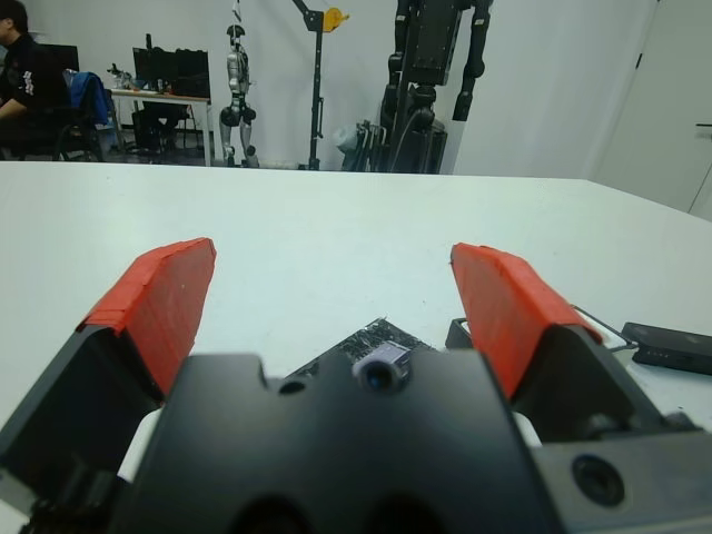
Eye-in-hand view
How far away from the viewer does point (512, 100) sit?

That's 8.0 ft.

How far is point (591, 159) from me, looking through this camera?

The camera is 8.7 ft from point (591, 159).

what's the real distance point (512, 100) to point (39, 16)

Roughly 11.7 ft.

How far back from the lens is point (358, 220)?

It's 1.4 ft away.

